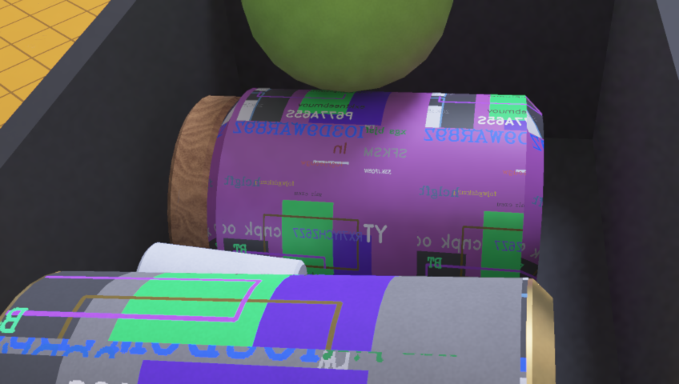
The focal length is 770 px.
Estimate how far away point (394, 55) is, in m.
0.257
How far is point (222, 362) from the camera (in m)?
0.151
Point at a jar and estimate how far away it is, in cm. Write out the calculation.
Position in the image: (363, 182)
Opposite edges: (169, 178), (542, 188)
Size in pixels = sqrt((542 - 169)^2 + (188 - 178)^2) = 373 px
Physical size: about 12.7 cm
Depth = focal length * physical size / size in pixels = 770 * 12.7 / 373 = 26.2 cm
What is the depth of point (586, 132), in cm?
38.5
